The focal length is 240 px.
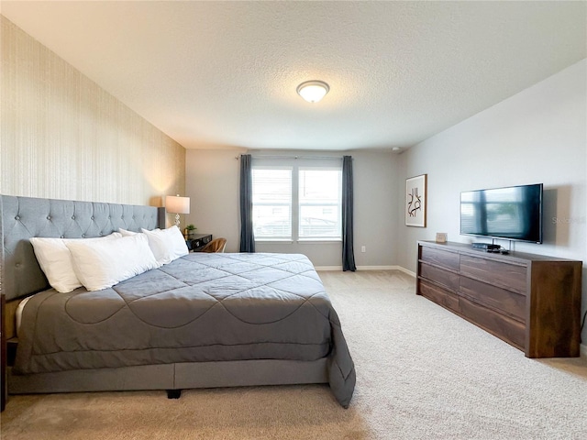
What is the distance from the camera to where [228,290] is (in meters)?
1.69

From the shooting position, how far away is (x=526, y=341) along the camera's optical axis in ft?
6.70

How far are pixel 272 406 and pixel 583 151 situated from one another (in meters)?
3.19

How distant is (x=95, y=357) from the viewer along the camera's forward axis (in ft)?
4.80

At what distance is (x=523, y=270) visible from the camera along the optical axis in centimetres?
210

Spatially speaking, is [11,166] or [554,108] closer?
[11,166]

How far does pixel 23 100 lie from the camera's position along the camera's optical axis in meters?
1.73

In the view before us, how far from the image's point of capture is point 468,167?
3.30 m

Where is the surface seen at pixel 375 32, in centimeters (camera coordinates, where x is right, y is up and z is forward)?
(59, 134, 172)

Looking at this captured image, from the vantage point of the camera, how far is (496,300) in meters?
2.35

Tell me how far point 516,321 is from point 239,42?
3.31m

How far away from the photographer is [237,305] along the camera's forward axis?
1.52m

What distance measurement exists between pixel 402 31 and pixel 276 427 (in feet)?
8.76

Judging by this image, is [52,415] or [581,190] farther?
[581,190]

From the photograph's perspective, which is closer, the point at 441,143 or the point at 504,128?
the point at 504,128

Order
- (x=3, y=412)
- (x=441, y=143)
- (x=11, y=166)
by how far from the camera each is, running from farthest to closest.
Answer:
(x=441, y=143) > (x=11, y=166) > (x=3, y=412)

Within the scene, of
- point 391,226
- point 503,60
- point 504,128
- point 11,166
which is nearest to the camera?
point 11,166

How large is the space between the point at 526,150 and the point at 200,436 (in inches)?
146

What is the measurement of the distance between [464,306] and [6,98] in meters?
4.42

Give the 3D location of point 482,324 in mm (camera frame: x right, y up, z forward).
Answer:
(1967, -1091, 2500)

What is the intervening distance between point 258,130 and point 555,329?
13.1ft

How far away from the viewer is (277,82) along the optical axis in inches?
93.7

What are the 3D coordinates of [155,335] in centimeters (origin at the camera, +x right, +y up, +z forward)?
(-84, -71, 147)
